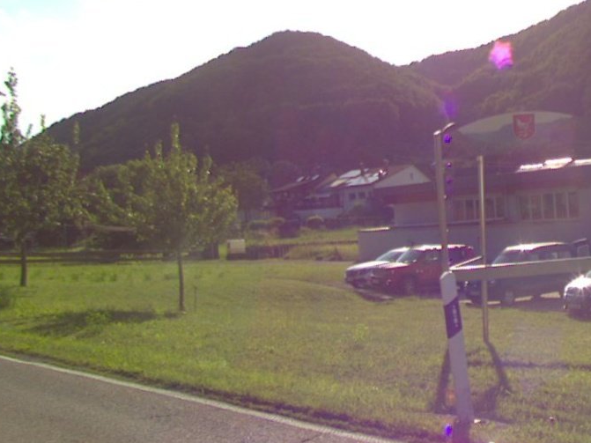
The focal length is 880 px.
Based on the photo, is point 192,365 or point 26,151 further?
point 26,151

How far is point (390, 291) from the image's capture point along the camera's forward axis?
31.0 metres

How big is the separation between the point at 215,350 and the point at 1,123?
20.2m

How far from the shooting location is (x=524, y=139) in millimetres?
12654

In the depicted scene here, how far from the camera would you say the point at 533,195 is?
154 feet

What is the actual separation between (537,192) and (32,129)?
26483mm

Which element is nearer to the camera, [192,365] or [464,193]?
[192,365]

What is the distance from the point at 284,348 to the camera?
43.4 feet

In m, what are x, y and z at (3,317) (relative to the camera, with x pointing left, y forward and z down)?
(6.07, 19.98, 1.97)

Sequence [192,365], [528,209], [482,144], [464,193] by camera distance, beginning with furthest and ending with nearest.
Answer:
1. [464,193]
2. [528,209]
3. [482,144]
4. [192,365]

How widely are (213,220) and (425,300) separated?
8455 mm

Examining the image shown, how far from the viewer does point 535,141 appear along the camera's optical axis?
12631 millimetres

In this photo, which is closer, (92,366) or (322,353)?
(92,366)

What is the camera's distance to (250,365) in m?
11.6

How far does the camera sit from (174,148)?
75.1ft

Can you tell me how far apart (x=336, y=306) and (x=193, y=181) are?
278 inches

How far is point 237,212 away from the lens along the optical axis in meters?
23.4

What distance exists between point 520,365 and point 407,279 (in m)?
20.6

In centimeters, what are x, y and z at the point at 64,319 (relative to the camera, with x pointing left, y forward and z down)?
(459, 1898, 194)

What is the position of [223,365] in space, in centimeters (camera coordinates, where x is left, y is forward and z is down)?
(86, 1141, 178)

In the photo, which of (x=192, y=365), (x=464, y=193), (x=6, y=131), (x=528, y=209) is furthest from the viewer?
(x=464, y=193)

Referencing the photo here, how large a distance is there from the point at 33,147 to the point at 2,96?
2.24 m

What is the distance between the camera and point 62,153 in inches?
1189
